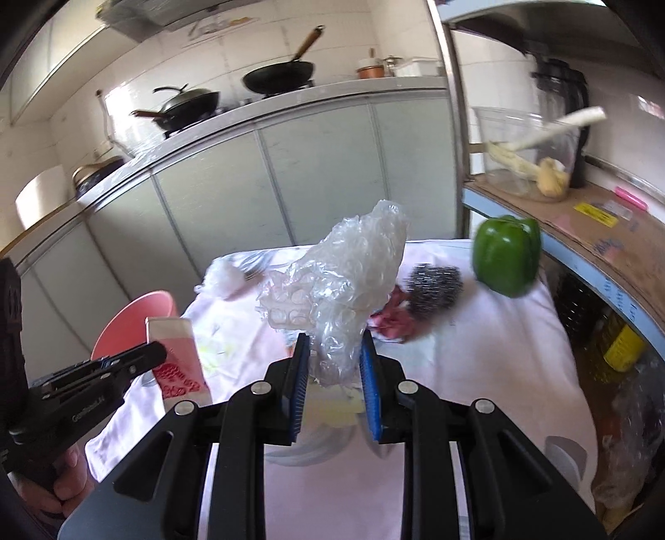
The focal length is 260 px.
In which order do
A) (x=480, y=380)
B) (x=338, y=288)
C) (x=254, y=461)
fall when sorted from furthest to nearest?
1. (x=480, y=380)
2. (x=338, y=288)
3. (x=254, y=461)

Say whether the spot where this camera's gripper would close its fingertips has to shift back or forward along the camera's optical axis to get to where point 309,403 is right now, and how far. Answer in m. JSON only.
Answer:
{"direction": "forward", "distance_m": 0.080}

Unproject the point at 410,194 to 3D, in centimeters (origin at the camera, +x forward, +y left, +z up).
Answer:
(95.4, -30.4, 31.8)

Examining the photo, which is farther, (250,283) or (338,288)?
(250,283)

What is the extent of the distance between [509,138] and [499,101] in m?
0.432

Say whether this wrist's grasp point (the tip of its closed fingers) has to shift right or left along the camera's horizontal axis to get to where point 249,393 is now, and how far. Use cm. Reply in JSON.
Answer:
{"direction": "left", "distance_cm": 2.8}

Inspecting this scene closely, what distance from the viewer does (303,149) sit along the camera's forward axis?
2.521 feet

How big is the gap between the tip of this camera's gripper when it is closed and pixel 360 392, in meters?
0.107

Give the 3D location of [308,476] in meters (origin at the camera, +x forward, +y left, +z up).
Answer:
(0.152, 0.020, -0.157)

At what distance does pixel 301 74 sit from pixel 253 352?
101.4 cm

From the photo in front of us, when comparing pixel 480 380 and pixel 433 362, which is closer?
pixel 480 380

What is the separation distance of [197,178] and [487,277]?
842mm

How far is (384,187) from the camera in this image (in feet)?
2.992

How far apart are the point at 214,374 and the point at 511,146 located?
0.615 meters

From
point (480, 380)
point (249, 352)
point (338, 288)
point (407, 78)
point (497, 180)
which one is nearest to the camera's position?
point (338, 288)

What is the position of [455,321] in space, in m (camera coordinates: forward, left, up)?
(0.243, -0.127, -0.049)

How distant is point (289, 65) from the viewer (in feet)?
2.339

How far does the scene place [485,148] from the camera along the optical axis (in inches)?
16.24

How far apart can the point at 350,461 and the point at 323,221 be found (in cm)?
84.1

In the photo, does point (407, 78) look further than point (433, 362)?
Yes

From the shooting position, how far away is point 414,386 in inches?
2.97

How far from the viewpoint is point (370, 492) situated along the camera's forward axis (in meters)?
0.134

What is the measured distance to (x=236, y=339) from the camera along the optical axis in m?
0.293

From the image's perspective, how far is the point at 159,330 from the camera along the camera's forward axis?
170 millimetres

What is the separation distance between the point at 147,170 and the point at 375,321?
879 millimetres

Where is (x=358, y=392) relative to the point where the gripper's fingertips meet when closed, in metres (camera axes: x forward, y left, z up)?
(0.080, -0.020, -0.068)

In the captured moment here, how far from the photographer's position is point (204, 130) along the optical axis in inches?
24.86
